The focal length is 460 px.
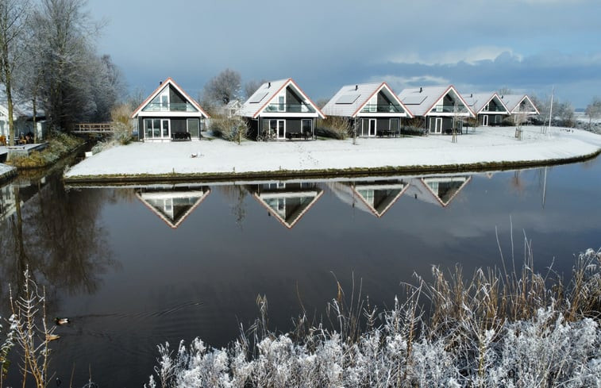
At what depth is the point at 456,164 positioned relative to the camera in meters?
27.5

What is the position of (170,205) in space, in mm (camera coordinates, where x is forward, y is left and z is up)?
(17516, 4959, -423)

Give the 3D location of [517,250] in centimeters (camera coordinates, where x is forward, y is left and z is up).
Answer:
(1233, -581, -151)

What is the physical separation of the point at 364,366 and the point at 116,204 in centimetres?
1434

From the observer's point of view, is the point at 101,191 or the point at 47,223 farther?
the point at 101,191

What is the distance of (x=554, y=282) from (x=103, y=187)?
18526 millimetres

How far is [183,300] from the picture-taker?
920 cm

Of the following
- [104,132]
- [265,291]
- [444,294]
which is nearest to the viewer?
[444,294]

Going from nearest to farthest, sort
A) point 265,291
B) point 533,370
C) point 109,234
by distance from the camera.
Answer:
1. point 533,370
2. point 265,291
3. point 109,234

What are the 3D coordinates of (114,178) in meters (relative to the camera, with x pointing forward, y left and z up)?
(22.56, 9.11, 0.78)

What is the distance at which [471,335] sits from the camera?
6.62 metres

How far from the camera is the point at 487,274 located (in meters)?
10.5

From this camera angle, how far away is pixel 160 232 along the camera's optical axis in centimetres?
1395

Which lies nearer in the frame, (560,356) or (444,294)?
(560,356)

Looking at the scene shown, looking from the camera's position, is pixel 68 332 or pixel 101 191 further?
pixel 101 191

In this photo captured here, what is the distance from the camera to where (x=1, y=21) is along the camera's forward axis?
26.7 metres

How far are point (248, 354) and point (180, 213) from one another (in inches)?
383

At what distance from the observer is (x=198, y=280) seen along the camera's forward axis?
33.4 feet

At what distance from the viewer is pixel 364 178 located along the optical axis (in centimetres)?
2427

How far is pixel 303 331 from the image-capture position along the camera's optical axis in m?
7.72

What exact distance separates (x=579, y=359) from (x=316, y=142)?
28.7 metres

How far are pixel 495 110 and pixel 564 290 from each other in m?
47.5

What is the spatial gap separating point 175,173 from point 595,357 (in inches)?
787
